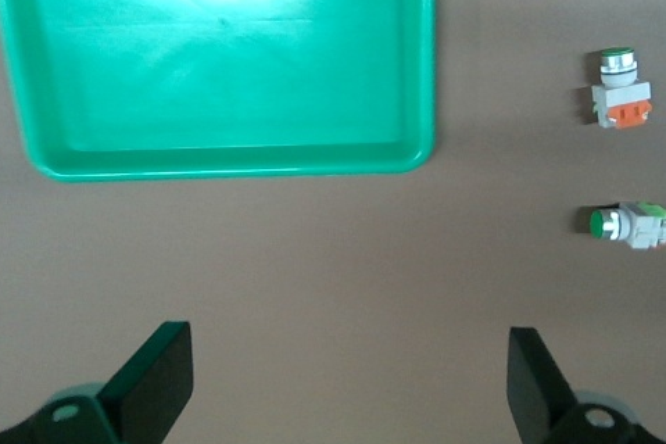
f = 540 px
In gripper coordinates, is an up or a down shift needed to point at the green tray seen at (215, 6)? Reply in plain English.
To aim directly at the green tray seen at (215, 6), the end effector must shift, in its own frame, up.
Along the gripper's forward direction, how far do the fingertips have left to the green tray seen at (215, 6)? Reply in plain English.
The remaining forward travel before the fingers are even with the green tray seen at (215, 6) is 28.2 cm.
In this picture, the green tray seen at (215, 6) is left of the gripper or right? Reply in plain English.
With the gripper as reference, the green tray seen at (215, 6) sits to the left.
